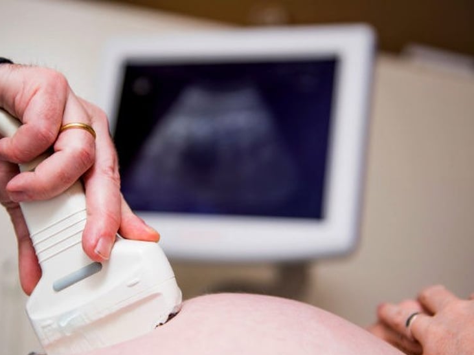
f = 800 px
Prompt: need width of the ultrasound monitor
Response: ~0.370 metres

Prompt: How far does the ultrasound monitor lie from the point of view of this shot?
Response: ~1.173 metres

